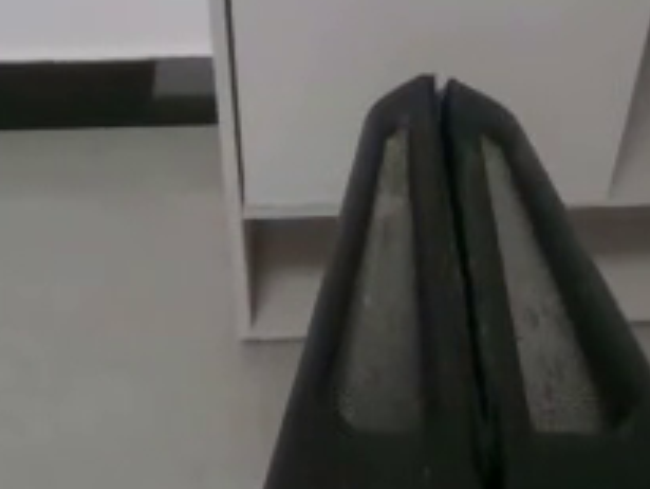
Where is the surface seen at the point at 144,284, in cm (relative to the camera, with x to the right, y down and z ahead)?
(-11.2, 2.3, 64.2)

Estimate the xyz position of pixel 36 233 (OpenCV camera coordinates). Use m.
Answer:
(-0.185, -0.009, 0.666)

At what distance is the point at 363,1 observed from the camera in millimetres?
441

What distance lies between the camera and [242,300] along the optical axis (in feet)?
1.916

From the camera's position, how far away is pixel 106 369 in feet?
1.987

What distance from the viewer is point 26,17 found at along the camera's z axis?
2.188ft

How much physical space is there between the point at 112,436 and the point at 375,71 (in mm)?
254

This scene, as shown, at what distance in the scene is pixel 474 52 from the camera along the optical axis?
0.466 meters

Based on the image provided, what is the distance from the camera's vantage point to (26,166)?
70.0 centimetres

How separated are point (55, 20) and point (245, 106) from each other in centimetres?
25.0

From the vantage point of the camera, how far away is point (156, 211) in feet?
2.221

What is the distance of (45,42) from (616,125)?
380mm

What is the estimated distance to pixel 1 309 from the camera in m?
0.630

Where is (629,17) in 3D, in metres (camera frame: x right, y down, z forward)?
(0.136, -0.103, 0.457)

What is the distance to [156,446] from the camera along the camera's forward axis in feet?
1.888
